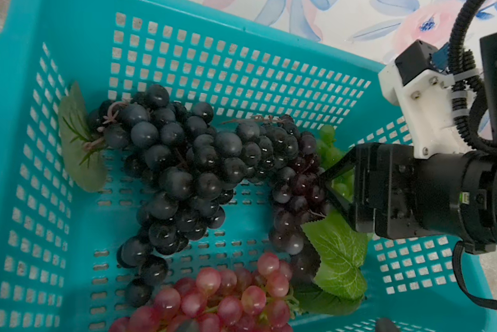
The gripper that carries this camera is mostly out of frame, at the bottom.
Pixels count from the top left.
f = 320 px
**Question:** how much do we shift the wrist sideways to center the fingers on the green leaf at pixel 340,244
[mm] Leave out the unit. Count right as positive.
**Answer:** 44

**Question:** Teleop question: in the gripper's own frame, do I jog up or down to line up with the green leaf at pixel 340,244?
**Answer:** down

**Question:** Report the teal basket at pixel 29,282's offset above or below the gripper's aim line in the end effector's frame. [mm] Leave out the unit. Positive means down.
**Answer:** 39

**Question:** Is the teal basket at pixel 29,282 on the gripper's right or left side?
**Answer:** left

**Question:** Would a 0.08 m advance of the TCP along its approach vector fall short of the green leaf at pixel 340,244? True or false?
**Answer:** true

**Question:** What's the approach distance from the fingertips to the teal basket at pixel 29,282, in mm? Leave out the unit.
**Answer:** 53

